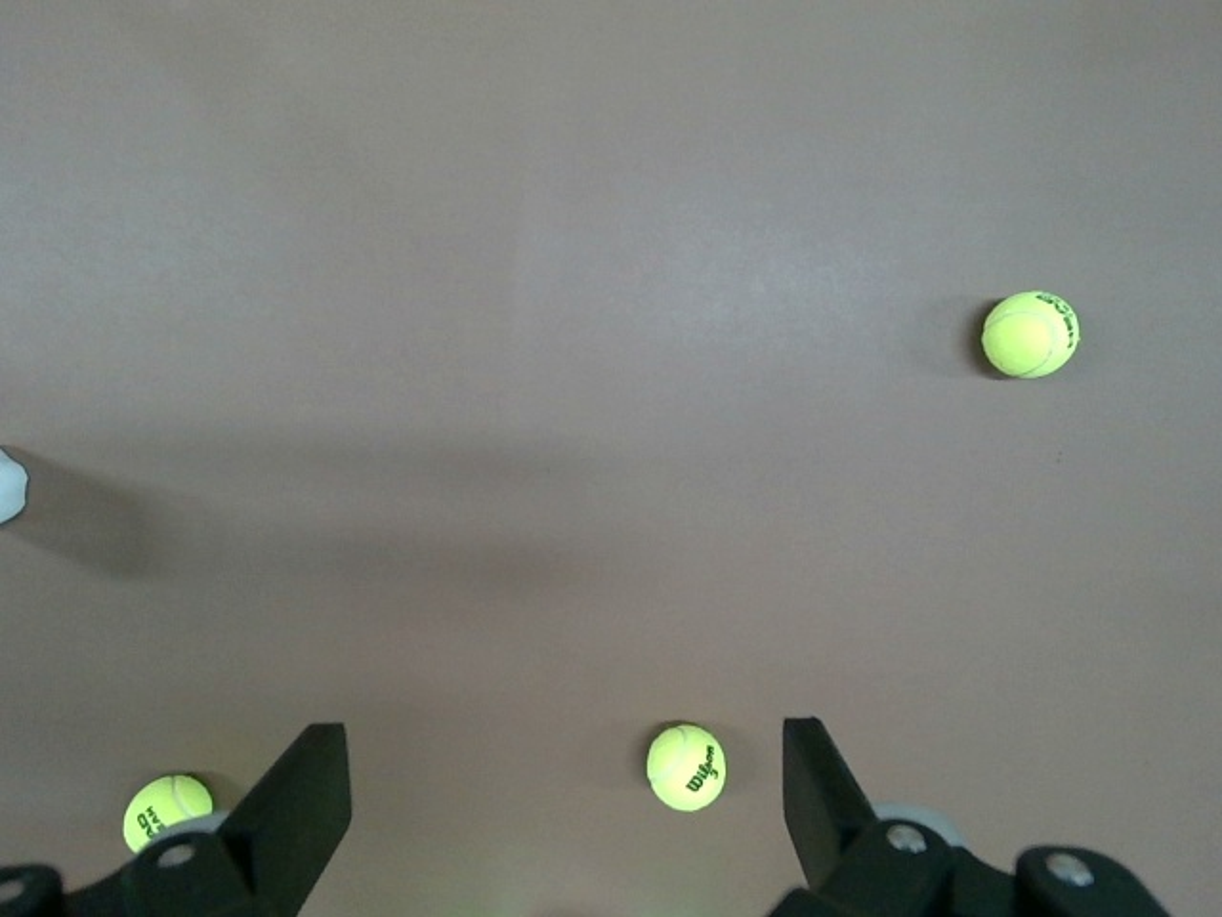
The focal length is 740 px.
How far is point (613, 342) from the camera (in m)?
0.612
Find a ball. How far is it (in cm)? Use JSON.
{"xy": [1033, 335], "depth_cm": 55.0}
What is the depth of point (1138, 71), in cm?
57.1
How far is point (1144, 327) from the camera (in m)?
0.601
